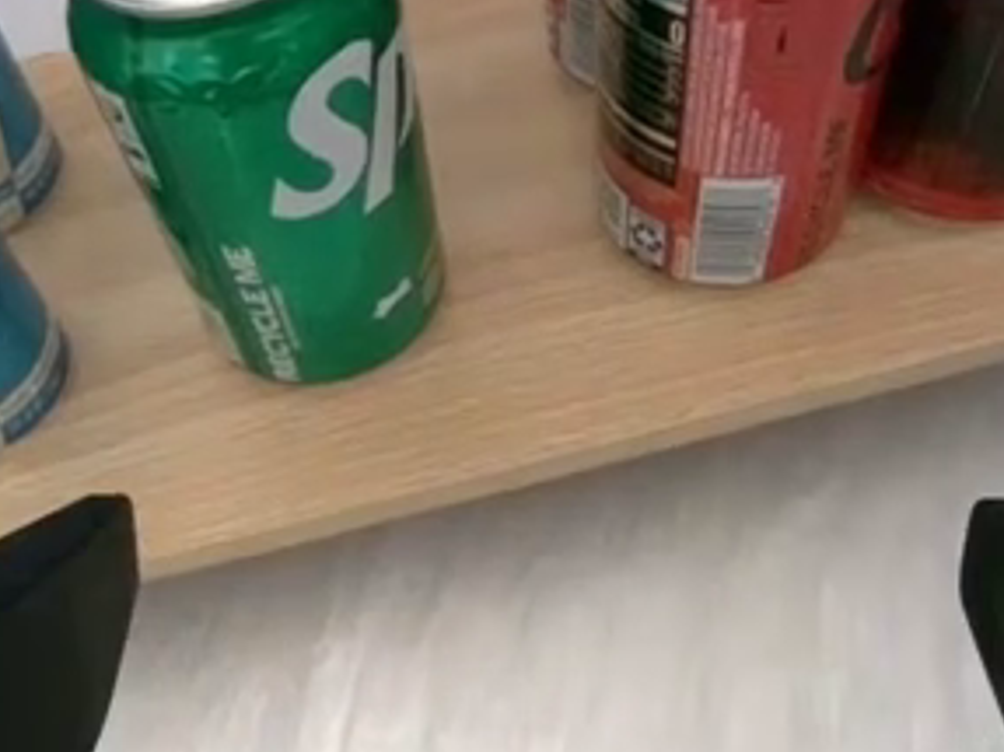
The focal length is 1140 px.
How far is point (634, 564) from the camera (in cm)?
30.3
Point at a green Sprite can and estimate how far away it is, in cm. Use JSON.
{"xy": [260, 106], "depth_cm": 20.4}
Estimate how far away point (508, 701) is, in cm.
28.7
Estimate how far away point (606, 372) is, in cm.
28.1
